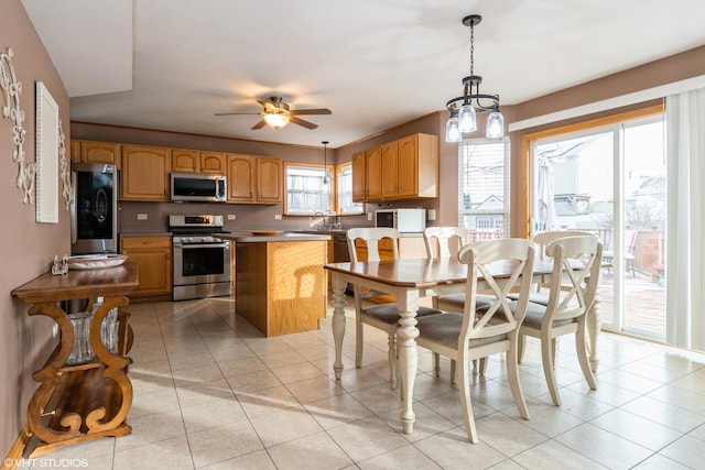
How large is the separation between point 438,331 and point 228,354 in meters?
1.81

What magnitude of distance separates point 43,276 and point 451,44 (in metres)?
3.15

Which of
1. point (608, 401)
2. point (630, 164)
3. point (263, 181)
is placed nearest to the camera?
point (608, 401)

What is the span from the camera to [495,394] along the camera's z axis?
2.30 m

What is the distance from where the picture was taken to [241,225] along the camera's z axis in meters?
6.25

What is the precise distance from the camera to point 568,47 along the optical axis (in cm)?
304

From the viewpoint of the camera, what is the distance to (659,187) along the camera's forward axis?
133 inches

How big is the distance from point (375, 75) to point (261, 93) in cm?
126

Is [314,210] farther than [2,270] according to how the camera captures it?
Yes

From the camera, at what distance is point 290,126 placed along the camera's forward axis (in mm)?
5328

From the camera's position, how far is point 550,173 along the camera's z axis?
4211mm

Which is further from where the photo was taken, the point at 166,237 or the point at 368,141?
the point at 368,141

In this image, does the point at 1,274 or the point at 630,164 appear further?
the point at 630,164

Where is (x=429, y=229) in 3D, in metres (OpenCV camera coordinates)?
(0.66, -0.05, 3.28)

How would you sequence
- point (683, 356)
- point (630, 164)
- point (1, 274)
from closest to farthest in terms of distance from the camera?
point (1, 274)
point (683, 356)
point (630, 164)

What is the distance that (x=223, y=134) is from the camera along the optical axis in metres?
5.92

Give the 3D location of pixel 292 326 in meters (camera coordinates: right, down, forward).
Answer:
(-0.57, 0.86, 3.60)

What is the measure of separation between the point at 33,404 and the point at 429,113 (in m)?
4.56

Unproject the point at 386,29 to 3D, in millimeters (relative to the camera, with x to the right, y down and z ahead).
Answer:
(242, -1484, 2744)

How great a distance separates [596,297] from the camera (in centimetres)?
249

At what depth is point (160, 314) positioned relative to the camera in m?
4.36

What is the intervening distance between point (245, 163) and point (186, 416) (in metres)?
4.45

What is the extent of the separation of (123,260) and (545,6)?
128 inches
